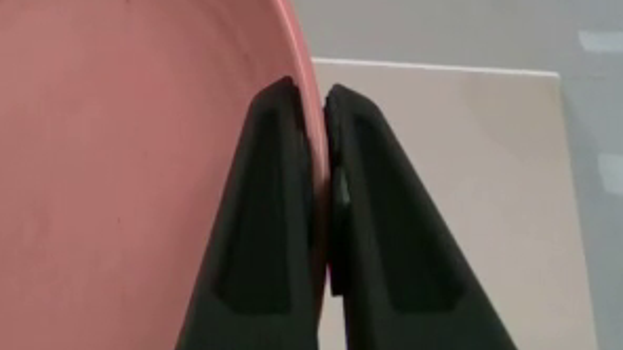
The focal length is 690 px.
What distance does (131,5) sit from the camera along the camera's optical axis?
0.509 ft

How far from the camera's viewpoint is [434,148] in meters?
0.56

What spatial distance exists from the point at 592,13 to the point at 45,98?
57.1 centimetres

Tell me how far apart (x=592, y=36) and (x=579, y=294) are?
292 mm

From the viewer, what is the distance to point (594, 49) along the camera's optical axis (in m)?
0.65

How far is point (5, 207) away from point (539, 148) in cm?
46.5

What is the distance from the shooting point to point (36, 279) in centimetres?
16.3

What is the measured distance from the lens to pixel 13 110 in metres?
0.17

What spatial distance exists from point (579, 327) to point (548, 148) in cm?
17.2

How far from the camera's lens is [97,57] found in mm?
160

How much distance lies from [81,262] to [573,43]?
23.15 inches

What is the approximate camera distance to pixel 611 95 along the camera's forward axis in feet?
2.20

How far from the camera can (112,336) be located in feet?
0.49

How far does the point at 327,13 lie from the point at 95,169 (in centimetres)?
55.6

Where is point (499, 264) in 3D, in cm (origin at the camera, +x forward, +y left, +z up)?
(46.7, -12.3, -5.9)

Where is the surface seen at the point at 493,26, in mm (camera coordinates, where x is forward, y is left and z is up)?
(654, -171, 141)

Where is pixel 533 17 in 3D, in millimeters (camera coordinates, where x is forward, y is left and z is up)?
(640, -204, 145)

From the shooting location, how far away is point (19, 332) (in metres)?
0.16
